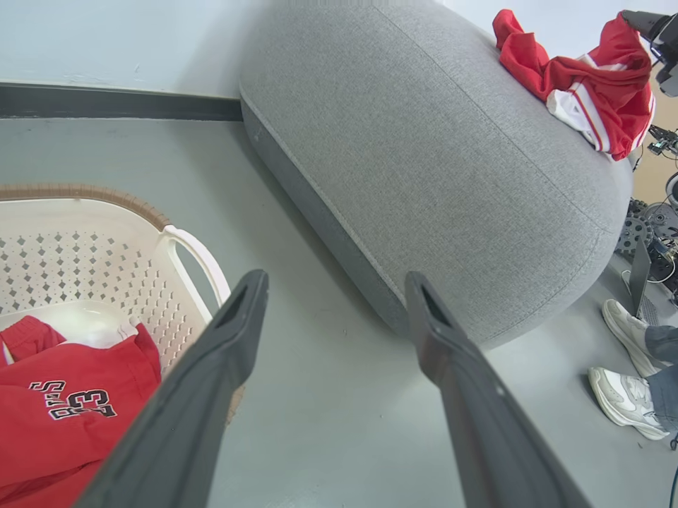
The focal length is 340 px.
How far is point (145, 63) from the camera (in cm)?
46.4
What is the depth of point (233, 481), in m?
0.323
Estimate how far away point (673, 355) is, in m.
0.790
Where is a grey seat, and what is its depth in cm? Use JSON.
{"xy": [446, 185], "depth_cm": 35.7}
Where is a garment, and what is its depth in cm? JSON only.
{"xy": [594, 90], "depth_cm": 38.1}
